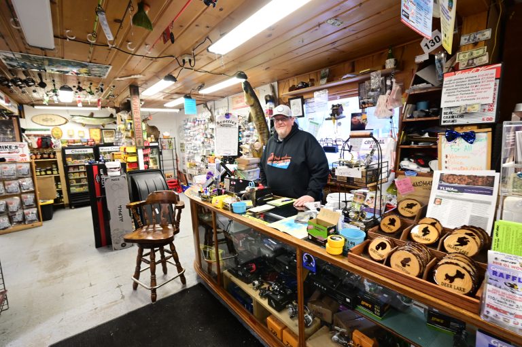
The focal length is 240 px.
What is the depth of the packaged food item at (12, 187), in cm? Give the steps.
Endpoints: (4, 187), (19, 187)
True size ≈ 30.1 cm
Apparent size = 19 - 4 = 15 px
Distance from the camera = focal length * true size / apparent size = 240 * 30.1 / 15 = 481.6 cm
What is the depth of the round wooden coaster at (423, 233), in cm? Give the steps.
Endpoints: (409, 234), (440, 234)
True size ≈ 14.1 cm
Apparent size = 440 - 409 = 31 px
Distance from the camera = focal length * true size / apparent size = 240 * 14.1 / 31 = 109.2 cm
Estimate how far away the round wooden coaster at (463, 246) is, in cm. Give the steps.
Endpoints: (443, 240), (479, 247)
True size ≈ 15.2 cm
Apparent size = sqrt((479 - 443)^2 + (247 - 240)^2) = 37 px
Distance from the camera = focal length * true size / apparent size = 240 * 15.2 / 37 = 98.6 cm
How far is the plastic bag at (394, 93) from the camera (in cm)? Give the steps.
Endpoints: (394, 79), (395, 108)
True size ≈ 38.6 cm
Apparent size = sqrt((395 - 394)^2 + (108 - 79)^2) = 29 px
Distance from the camera = focal length * true size / apparent size = 240 * 38.6 / 29 = 319.4 cm
